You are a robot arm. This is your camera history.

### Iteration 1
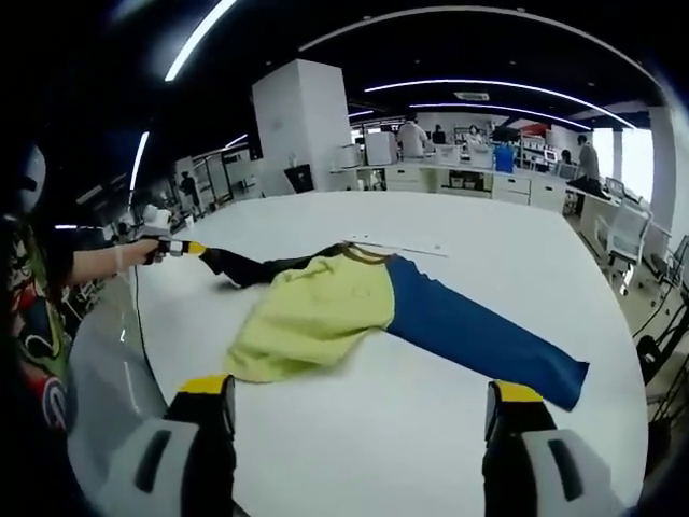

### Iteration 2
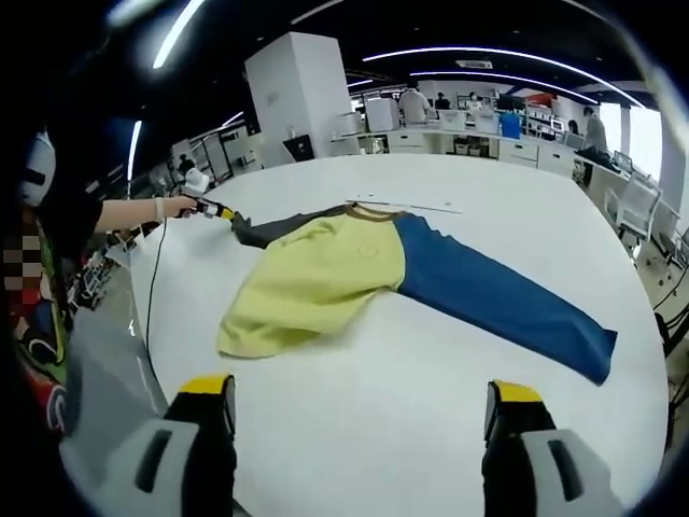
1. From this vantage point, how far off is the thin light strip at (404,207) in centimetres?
48.2 centimeters
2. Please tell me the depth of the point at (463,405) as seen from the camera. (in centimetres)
16.0 centimeters
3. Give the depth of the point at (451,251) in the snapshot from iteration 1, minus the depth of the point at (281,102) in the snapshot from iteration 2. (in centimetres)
-175.6 centimeters
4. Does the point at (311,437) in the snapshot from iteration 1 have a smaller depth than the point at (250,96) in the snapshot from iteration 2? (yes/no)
Yes
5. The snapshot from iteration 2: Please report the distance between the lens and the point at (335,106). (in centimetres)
250.9 centimeters
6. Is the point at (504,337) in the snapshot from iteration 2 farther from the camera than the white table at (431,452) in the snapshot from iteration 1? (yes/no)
Yes
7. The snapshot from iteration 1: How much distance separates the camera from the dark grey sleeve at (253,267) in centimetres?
48.9 centimeters
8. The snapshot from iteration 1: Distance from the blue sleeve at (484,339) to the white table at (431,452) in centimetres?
17.4 centimeters
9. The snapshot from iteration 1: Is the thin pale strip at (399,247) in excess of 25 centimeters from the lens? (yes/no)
Yes
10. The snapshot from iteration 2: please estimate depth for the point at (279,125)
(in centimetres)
249.4 centimeters
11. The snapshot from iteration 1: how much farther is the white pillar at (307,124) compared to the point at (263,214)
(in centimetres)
129.1 centimeters
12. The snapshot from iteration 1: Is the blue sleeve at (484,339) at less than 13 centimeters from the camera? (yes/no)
No
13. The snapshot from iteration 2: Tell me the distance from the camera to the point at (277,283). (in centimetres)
28.0 centimeters
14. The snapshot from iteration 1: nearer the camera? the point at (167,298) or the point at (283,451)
The point at (283,451)
